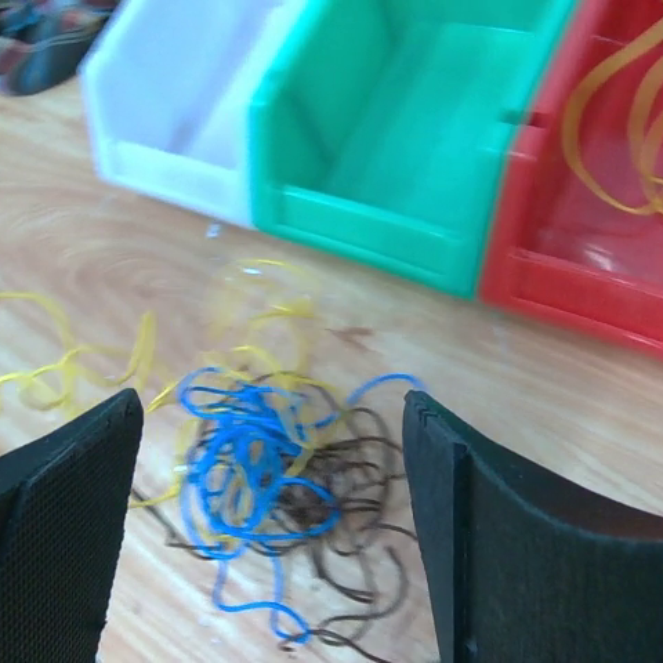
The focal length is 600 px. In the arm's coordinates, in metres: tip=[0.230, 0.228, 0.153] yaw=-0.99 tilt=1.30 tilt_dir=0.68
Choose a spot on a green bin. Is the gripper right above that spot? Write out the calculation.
Green bin: pixel (394, 95)
Spot straight below the gripper: (387, 489)
Gap right in the picture ≈ 0.019 m
Gap up in the picture ≈ 0.221 m
Picture right, in the arm's axes = (cos(yaw), sin(yaw)) = (cos(-0.99), sin(-0.99)) = (0.549, -0.836)
Picture up, in the arm's axes = (-sin(yaw), cos(yaw)) = (0.836, 0.549)
Move = gap right × picture right + gap up × picture up = 0.019 × (0.549, -0.836) + 0.221 × (0.836, 0.549) = (0.195, 0.105) m
New position = tip + move = (0.230, 0.228) + (0.195, 0.105) = (0.425, 0.333) m
Length of the move = √(0.195² + 0.105²) = 0.221 m
Lined up (within 0.02 m)? 0.221 ≥ 0.02, so no
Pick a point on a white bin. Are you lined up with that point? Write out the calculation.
White bin: pixel (178, 58)
Spot straight below the gripper: (387, 489)
Gap right in the picture ≈ -0.109 m
Gap up in the picture ≈ 0.265 m
Picture right, in the arm's axes = (cos(yaw), sin(yaw)) = (cos(-0.99), sin(-0.99)) = (0.549, -0.836)
Picture up, in the arm's axes = (-sin(yaw), cos(yaw)) = (0.836, 0.549)
Move = gap right × picture right + gap up × picture up = -0.109 × (0.549, -0.836) + 0.265 × (0.836, 0.549) = (0.162, 0.237) m
New position = tip + move = (0.230, 0.228) + (0.162, 0.237) = (0.392, 0.465) m
Length of the move = √(0.162² + 0.237²) = 0.287 m
Lined up (within 0.02 m)? 0.287 ≥ 0.02, so no
